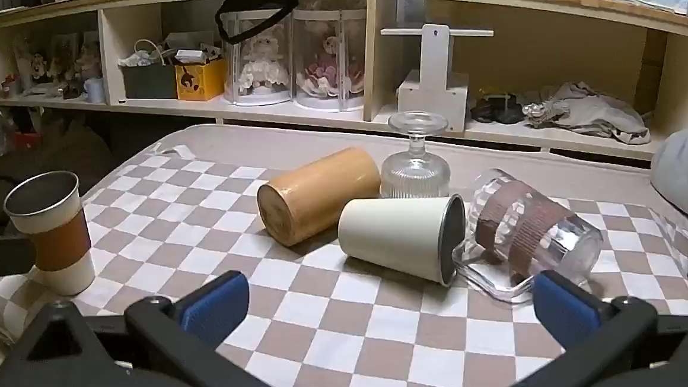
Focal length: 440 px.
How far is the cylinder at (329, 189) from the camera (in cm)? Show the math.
Physical size ≈ 13.7 cm
Endpoints: (262, 221), (376, 167)
Size in pixels = √((376 − 262)² + (221 − 167)²) = 126 px
Depth = focal length × physical size / size in pixels = 440 × 13.7 / 126 = 47.8 cm
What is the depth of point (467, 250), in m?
0.441
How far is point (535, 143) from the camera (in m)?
0.843
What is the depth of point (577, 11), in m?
0.728
